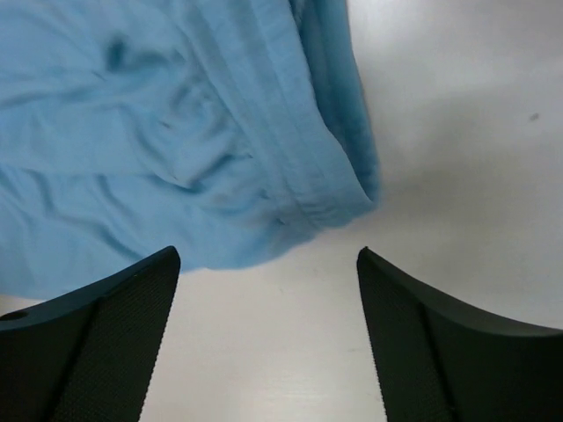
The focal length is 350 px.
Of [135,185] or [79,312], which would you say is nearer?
[79,312]

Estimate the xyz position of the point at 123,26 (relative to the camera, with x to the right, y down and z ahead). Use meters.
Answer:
(-0.102, -0.122, 0.220)

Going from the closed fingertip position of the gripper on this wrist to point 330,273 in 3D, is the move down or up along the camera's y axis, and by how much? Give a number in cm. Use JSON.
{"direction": "down", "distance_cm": 2.7}

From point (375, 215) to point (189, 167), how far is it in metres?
0.13

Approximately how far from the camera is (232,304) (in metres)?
0.31

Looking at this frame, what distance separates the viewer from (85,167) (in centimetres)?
27.8

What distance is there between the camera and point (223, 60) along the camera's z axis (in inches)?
7.78

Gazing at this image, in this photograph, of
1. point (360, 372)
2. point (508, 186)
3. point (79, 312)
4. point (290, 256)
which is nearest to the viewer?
point (79, 312)

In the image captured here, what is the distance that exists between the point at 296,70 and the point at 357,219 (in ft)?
0.34

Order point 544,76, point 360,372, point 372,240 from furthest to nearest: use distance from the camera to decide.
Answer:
point 360,372 > point 372,240 > point 544,76

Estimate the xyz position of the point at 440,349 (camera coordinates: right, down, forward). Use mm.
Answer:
(34, 29, 74)

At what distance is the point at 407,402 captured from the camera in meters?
0.09

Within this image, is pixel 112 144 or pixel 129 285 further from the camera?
pixel 112 144

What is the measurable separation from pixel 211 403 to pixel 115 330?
34.4 cm

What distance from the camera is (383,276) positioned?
0.11 meters

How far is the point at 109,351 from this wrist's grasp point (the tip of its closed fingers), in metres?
0.07

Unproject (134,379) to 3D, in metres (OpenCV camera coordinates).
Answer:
(-0.046, 0.051, 0.107)

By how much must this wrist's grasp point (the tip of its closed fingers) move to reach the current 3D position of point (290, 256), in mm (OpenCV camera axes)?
(13, 14, 114)

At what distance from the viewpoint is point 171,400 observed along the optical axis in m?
0.41

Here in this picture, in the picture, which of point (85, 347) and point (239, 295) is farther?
point (239, 295)

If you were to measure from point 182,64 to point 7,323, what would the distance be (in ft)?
0.61

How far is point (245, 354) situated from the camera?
1.083ft

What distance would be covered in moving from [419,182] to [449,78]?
0.196 feet

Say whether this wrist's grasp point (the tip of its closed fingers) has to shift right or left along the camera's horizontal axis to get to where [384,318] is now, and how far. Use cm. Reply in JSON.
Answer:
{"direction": "right", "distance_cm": 4.0}

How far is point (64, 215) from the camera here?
0.32 metres

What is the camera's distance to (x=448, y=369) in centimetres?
7.1

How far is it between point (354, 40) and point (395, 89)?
35 mm
